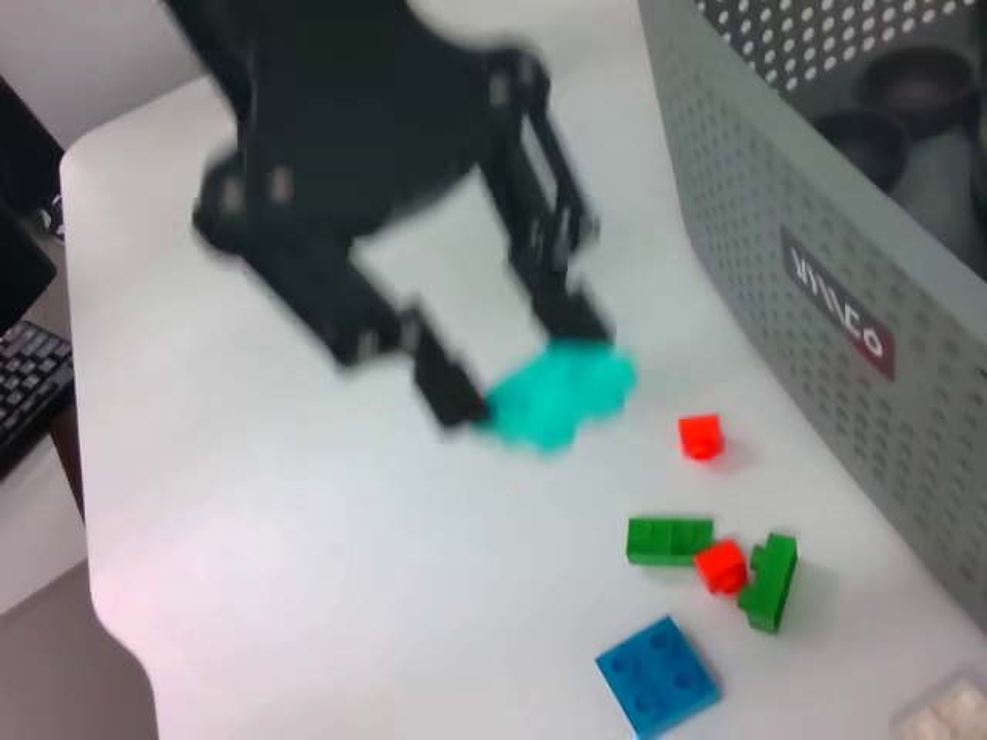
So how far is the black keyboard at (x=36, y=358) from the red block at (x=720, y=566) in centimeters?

~68.4cm.

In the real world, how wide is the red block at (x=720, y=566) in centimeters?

~1.6cm.

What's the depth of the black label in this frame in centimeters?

~26.0cm.

